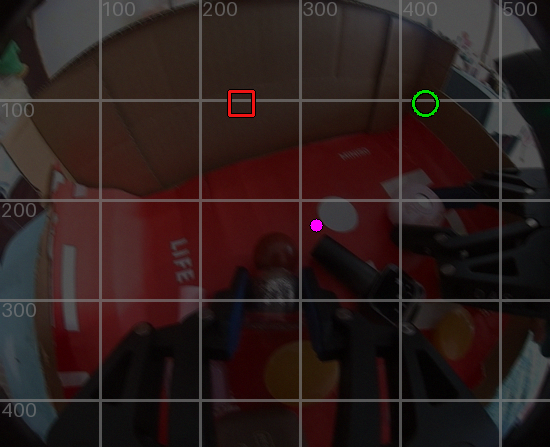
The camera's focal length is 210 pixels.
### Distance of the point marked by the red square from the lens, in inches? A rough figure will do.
5 in.

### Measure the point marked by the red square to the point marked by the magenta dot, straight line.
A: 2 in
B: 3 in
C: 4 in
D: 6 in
C

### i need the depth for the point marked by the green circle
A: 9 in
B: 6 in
B

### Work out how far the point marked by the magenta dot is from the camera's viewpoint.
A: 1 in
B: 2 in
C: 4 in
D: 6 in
D

